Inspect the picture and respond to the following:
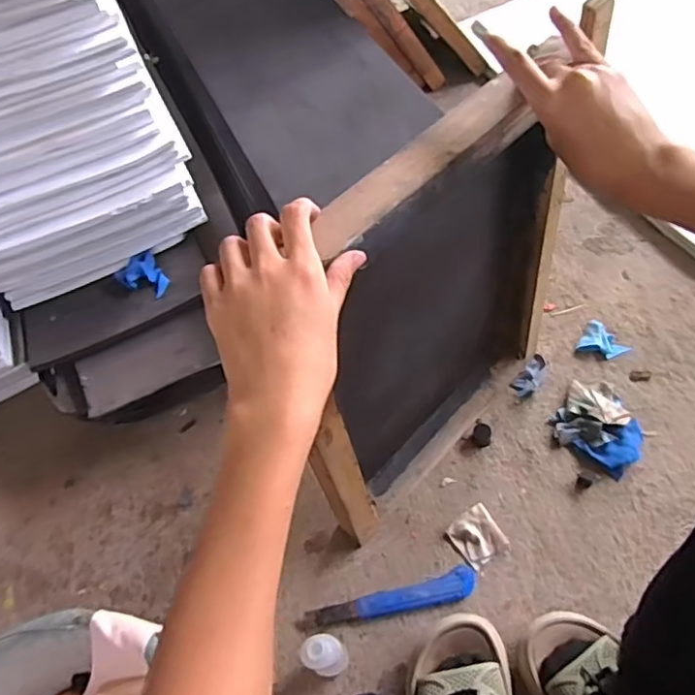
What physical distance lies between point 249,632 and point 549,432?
0.583 metres

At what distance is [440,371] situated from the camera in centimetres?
72.0

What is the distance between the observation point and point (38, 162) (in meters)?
0.732

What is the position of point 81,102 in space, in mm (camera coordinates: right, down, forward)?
(-315, -293, 710)

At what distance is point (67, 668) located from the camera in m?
0.633

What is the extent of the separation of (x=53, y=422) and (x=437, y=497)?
1.738ft

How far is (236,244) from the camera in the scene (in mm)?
360

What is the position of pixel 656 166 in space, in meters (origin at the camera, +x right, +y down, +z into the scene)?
(0.192, -0.112, 0.350)

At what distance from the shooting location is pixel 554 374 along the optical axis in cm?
81.3

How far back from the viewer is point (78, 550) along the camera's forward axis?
768mm

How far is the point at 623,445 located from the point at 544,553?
6.63 inches

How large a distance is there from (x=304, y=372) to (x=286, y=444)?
4.0 centimetres

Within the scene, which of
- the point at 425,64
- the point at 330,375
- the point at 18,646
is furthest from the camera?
the point at 425,64

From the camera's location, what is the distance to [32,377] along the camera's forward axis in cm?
82.0

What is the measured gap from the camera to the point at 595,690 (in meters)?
0.561

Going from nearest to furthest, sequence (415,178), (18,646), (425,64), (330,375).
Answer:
(330,375) → (415,178) → (18,646) → (425,64)

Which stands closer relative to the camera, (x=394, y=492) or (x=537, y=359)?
(x=394, y=492)

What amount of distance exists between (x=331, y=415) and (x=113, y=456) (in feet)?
1.505

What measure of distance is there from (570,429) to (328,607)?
36.6 cm

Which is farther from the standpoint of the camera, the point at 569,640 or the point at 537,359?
the point at 537,359

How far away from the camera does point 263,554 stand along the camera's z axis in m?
0.284

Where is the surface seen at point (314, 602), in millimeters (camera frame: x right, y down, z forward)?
(-36, 289, 696)
